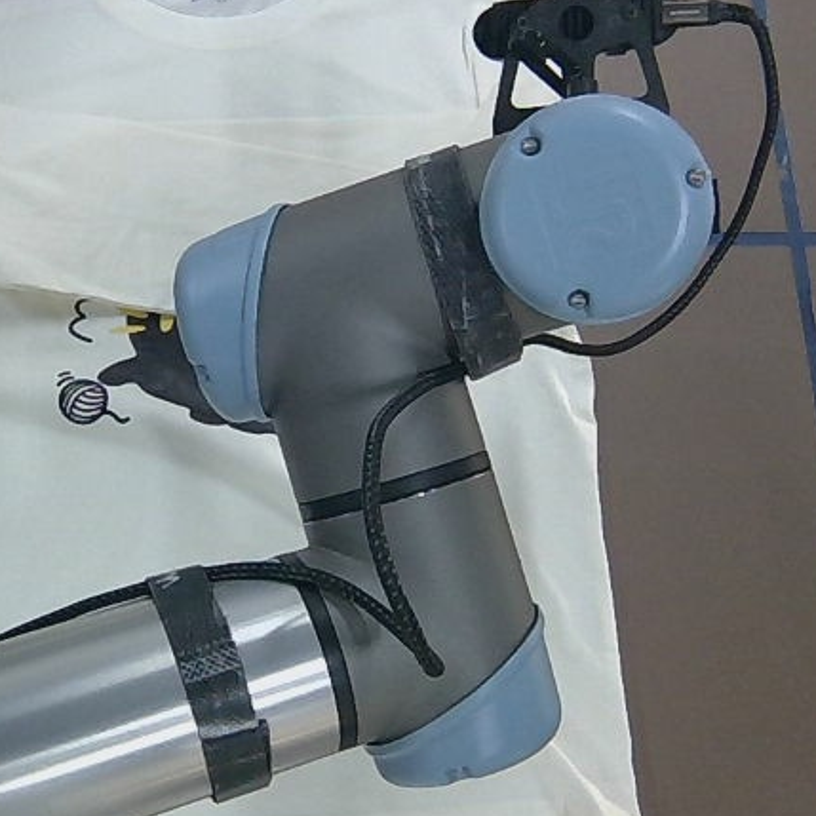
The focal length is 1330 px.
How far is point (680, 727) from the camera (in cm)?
79.0
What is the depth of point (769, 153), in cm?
93.7
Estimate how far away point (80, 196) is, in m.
0.901
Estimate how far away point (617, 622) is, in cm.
80.7
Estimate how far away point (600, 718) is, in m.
0.785
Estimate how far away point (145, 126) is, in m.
0.927
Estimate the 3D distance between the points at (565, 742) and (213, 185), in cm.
42.3
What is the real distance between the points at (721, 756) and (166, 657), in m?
0.470
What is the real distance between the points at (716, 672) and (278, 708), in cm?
43.9
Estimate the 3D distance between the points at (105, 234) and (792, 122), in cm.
48.8
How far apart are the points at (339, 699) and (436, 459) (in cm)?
9.1
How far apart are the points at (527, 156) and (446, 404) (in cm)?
9.4
